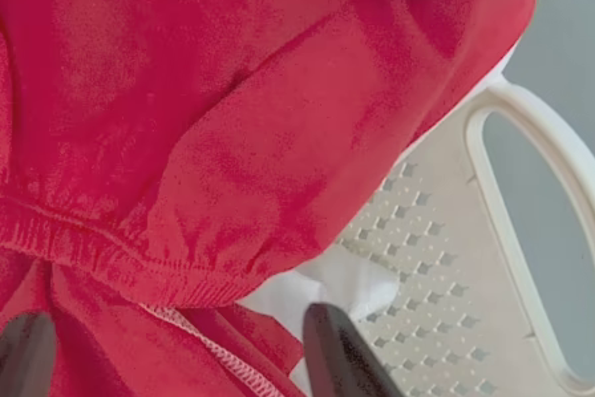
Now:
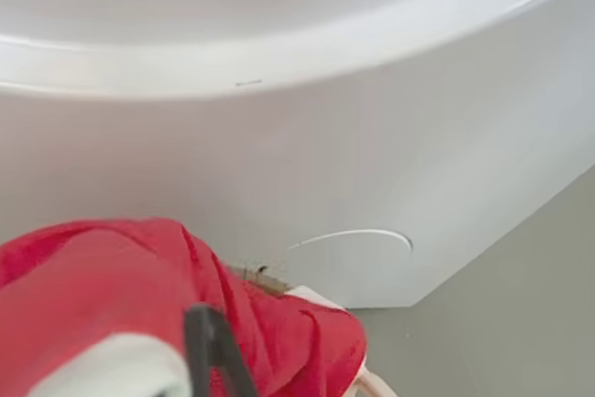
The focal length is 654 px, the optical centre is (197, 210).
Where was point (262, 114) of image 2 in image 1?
out of view
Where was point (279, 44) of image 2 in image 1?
out of view
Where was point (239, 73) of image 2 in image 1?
out of view
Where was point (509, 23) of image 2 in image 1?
out of view
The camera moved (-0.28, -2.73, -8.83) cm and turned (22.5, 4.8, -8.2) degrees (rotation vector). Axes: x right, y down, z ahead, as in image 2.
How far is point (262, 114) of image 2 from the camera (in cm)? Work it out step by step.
Same point in image 1: out of view, so can't triangulate
Depth by eye: about 26.2 cm
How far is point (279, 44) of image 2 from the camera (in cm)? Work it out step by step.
Same point in image 1: out of view, so can't triangulate
Depth by eye: about 24.2 cm
